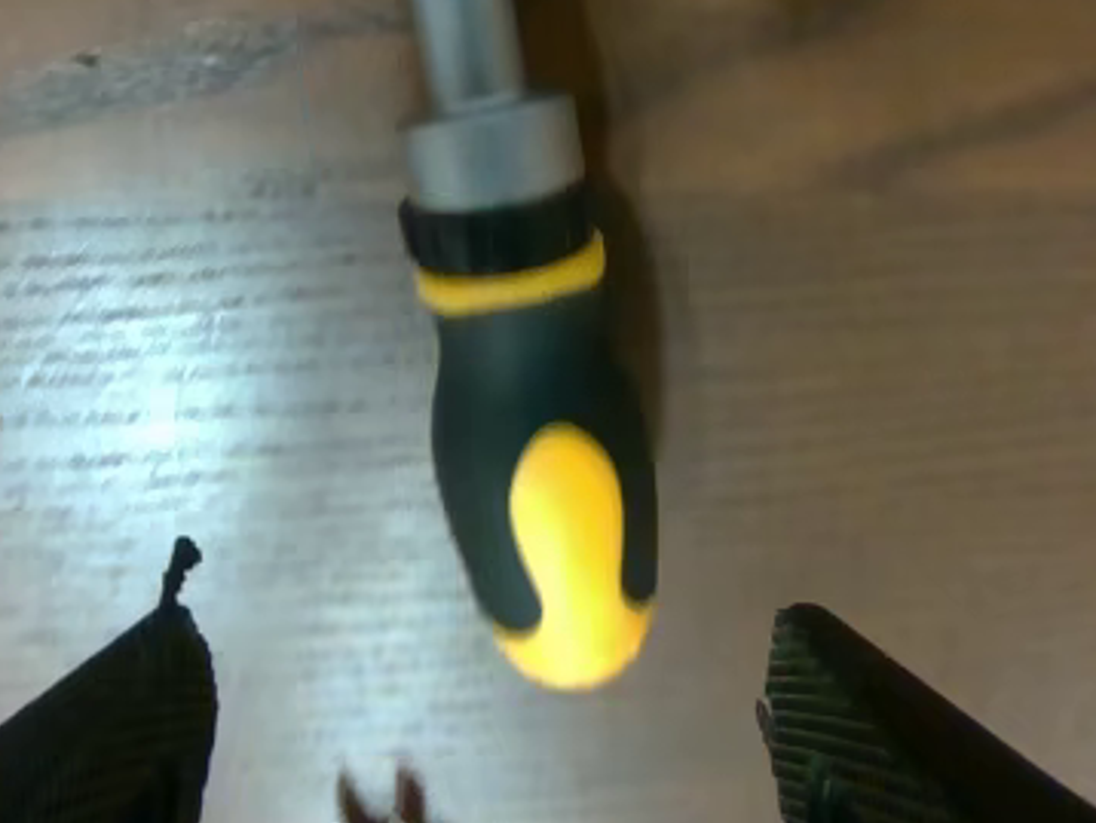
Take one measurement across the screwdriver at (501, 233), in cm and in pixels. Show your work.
True span ≈ 2.2 cm
Edges: (410, 252), (587, 216)
Apparent span = √((587 - 410)² + (252 - 216)²) = 181 px
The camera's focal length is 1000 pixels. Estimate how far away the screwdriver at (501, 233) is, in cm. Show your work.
Distance = focal length × true span / apparent span = 1000 × 2.2 / 181 = 12.2 cm
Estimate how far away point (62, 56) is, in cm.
12.9
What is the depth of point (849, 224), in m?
0.140
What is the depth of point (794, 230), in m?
0.140
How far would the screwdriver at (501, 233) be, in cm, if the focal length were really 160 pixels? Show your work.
Distance = focal length × true span / apparent span = 160 × 2.2 / 181 = 1.9 cm
